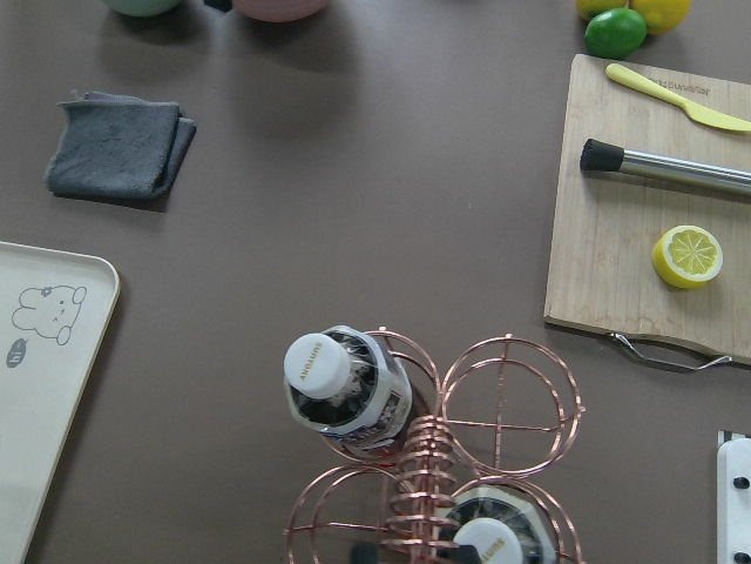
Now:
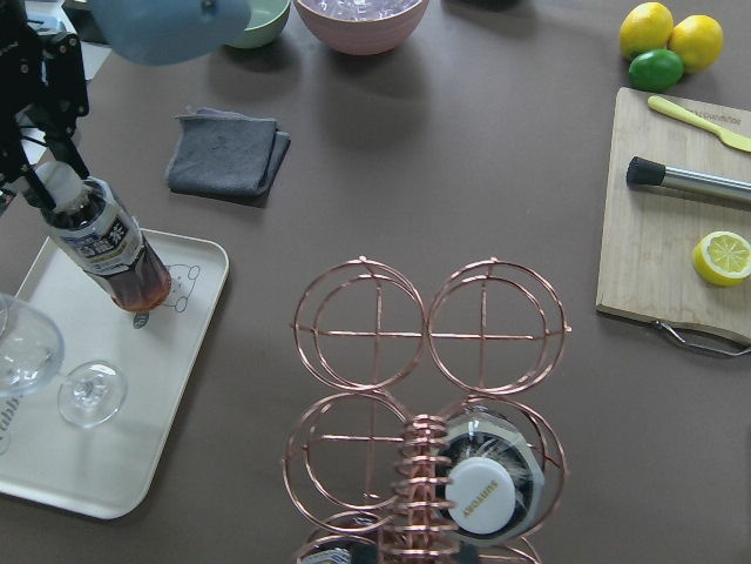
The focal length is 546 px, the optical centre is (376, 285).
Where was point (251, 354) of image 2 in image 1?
[148, 390]
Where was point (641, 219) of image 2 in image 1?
[596, 211]
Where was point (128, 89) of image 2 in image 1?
[3, 71]
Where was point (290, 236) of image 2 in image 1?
[194, 245]
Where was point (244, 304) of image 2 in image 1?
[140, 330]
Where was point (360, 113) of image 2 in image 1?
[277, 92]
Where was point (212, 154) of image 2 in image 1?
[102, 148]
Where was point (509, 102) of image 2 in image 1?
[450, 75]
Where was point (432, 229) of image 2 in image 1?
[359, 231]
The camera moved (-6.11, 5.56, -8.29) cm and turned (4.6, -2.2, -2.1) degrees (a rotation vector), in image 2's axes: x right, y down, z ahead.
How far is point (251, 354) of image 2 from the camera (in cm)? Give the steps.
In image 1: (148, 390)
Lens distortion: small
Without the rotation = (148, 390) rotated by (-4.6, 2.2, 2.1) degrees = (164, 426)
Disparity in x = 164 - 251 = -87 px
Pixels from centre = 164 - 376 = -212 px
Depth = (focal length × move right - pixels from centre × move ahead) / disparity = (546 × (-6.11) - (-212) × (-8.29)) / (-87) = (-3336.06 - 1757.48) / (-87) = -5093.54 / (-87) = 58.5 cm
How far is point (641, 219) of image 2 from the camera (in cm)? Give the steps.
In image 1: (596, 211)
Lens distortion: small
Without the rotation = (596, 211) rotated by (-4.6, 2.2, 2.1) degrees = (621, 263)
Disparity in y = 263 - 219 = 44 px
Pixels from centre = 263 - 285 = -22 px
Depth = (focal length × move down - pixels from centre × move ahead) / disparity = (546 × 5.56 - (-22) × (-8.29)) / 44 = (3035.76 - 182.38) / 44 = 2853.38 / 44 = 64.8 cm
